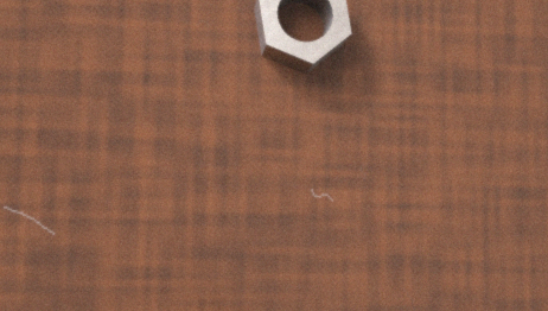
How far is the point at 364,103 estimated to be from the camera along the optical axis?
0.389ft

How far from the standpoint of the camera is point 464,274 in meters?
0.12

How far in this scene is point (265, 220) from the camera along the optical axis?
114mm

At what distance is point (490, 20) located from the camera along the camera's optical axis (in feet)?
0.41

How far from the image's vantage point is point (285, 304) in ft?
0.37

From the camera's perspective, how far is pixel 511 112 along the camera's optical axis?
0.12 m

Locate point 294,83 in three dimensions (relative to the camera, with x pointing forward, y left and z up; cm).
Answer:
(11.7, -0.4, 1.4)

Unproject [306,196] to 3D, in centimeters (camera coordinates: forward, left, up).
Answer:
(11.5, -0.6, -0.8)

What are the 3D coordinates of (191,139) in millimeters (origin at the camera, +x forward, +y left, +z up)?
(114, 16, 3)

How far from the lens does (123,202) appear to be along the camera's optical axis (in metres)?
0.11

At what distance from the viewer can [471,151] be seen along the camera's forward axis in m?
0.12

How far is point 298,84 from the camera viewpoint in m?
0.12
